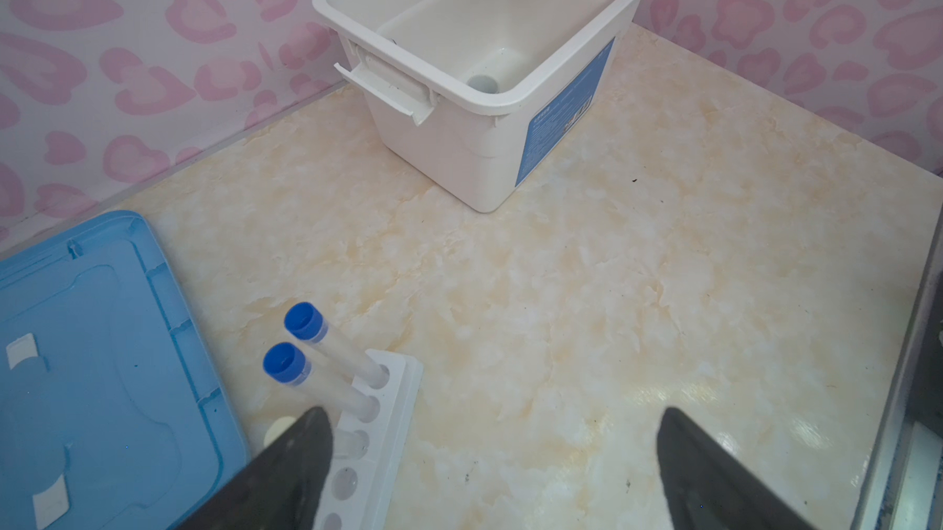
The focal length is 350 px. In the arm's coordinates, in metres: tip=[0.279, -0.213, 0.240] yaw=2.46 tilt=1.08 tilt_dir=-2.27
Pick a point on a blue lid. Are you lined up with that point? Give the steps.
Blue lid: pixel (109, 348)
Spot straight below the gripper: (477, 473)
Offset right in the image ≈ -0.335 m
Offset up in the image ≈ 0.092 m
Image right, in the arm's axes = (cos(yaw), sin(yaw)) = (cos(2.46), sin(2.46)) = (-0.777, 0.630)
Image up, in the arm's axes = (-sin(yaw), cos(yaw)) = (-0.630, -0.777)
Move = offset right × image right + offset up × image up = -0.335 × (-0.777, 0.630) + 0.092 × (-0.630, -0.777) = (0.202, -0.283) m
New position = tip + move = (0.279, -0.213) + (0.202, -0.283) = (0.481, -0.496) m
Length of the move = √(0.202² + (-0.283)²) = 0.348 m
Lined up (within 0.02 m)? 0.348 ≥ 0.02, so no
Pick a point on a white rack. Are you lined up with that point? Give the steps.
White rack: pixel (392, 403)
Spot straight below the gripper: (477, 473)
Offset right in the image ≈ -0.065 m
Offset up in the image ≈ 0.040 m
Image right, in the arm's axes = (cos(yaw), sin(yaw)) = (cos(2.46), sin(2.46)) = (-0.777, 0.630)
Image up, in the arm's axes = (-sin(yaw), cos(yaw)) = (-0.630, -0.777)
Move = offset right × image right + offset up × image up = -0.065 × (-0.777, 0.630) + 0.040 × (-0.630, -0.777) = (0.025, -0.072) m
New position = tip + move = (0.279, -0.213) + (0.025, -0.072) = (0.304, -0.285) m
Length of the move = √(0.025² + (-0.072)²) = 0.076 m
Lined up (within 0.02 m)? 0.076 ≥ 0.02, so no
